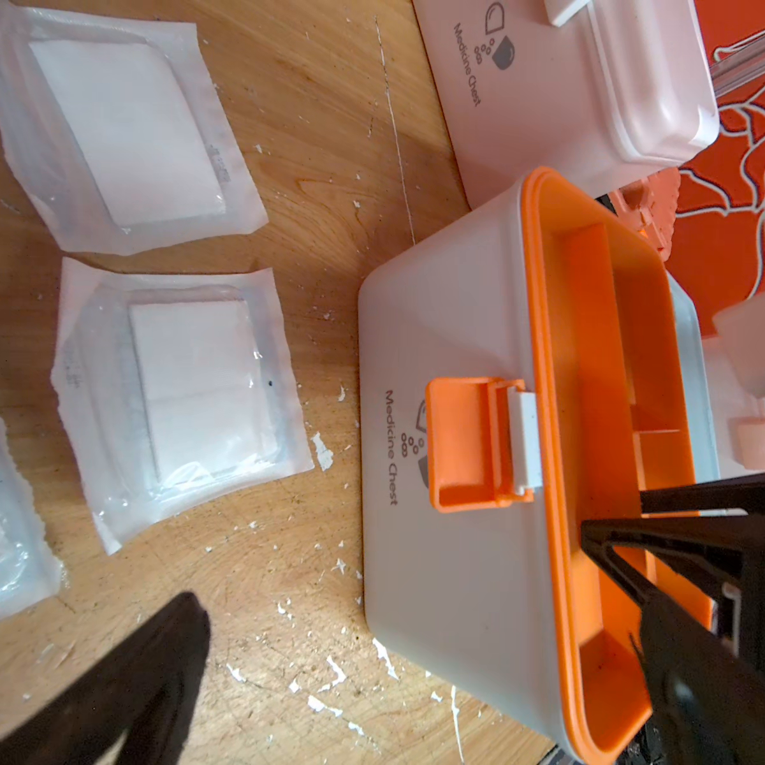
- L/R offset from the fingertips to the orange latch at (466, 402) (mm): right by 16
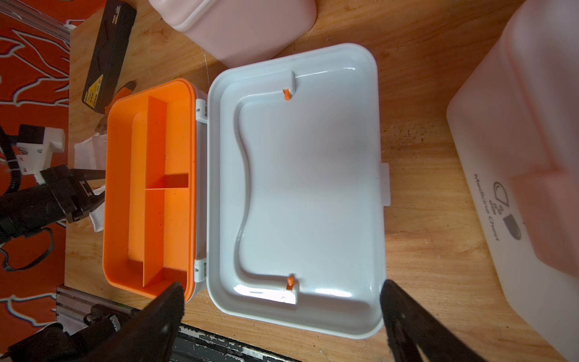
- L/R offset from the fingertips to the orange tray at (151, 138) (mm): left by 165
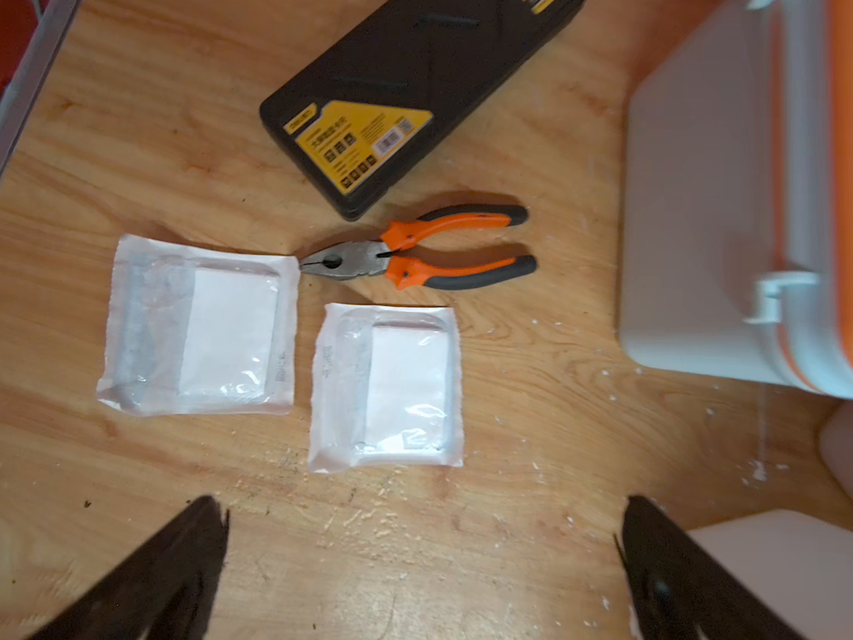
- L/R offset from the fingertips to the pliers (mm): left by 47
